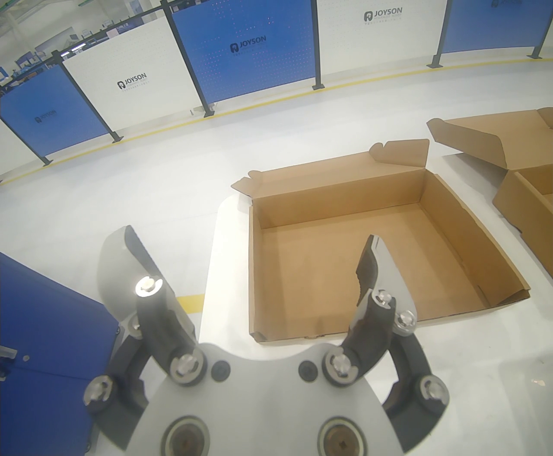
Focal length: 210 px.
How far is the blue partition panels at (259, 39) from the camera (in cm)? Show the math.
Actual size ~ 151.8 cm
Opposite edges: (189, 57), (312, 26)
Apparent size = sqrt((312 - 189)**2 + (57 - 26)**2) = 127 px
Distance from the camera = focal length * actual size / apparent size = 210 * 151.8 / 127 = 251.0 cm
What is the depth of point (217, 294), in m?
0.347
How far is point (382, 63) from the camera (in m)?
2.569
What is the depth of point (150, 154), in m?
2.626
